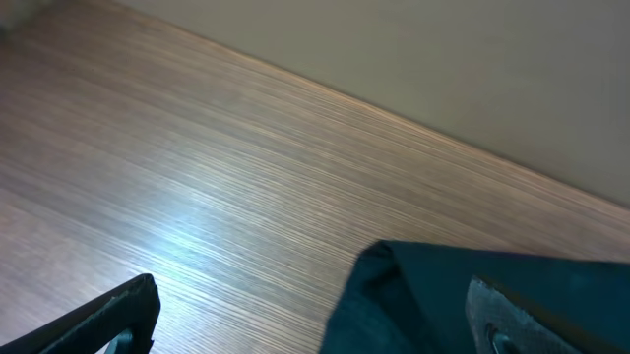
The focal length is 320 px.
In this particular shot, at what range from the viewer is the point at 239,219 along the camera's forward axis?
31.2 centimetres

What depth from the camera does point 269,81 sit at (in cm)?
39.7

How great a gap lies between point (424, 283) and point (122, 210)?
11.15 inches

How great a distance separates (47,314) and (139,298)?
0.265 m

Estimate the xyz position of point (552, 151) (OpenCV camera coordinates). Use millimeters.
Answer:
(244, -26, 325)

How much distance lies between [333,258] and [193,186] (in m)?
0.159

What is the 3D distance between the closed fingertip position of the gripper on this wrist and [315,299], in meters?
0.201

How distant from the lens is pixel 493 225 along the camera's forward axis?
0.324 metres

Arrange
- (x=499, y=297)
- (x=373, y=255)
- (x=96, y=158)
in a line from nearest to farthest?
(x=499, y=297)
(x=373, y=255)
(x=96, y=158)

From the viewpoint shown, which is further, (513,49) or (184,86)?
(184,86)

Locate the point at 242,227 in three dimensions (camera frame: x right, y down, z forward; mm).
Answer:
(-70, 48, 309)

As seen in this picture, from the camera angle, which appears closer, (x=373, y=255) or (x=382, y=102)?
(x=373, y=255)

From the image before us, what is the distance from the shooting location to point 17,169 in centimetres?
32.4

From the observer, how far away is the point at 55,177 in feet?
1.058

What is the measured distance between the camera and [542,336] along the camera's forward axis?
0.065 meters

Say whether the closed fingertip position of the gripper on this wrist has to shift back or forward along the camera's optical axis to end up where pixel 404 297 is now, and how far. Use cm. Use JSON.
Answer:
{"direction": "forward", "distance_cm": 13.7}

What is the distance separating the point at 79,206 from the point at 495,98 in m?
0.416

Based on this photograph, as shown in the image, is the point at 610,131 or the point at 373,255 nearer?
the point at 373,255

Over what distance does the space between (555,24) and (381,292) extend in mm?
230

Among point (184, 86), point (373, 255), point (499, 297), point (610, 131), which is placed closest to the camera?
point (499, 297)

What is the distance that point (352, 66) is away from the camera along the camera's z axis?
1.157 feet

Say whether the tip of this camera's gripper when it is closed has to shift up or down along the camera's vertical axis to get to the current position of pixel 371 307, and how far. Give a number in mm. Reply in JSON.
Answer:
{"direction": "down", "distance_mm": 61}

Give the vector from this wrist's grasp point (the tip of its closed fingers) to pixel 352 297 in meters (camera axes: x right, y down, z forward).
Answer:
(0.029, 0.056, 0.143)

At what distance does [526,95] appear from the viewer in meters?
0.284

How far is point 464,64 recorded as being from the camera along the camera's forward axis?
28.6 cm

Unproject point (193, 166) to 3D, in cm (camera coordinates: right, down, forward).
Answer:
(-12.9, -1.2, 33.7)

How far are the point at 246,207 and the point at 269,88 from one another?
0.515ft
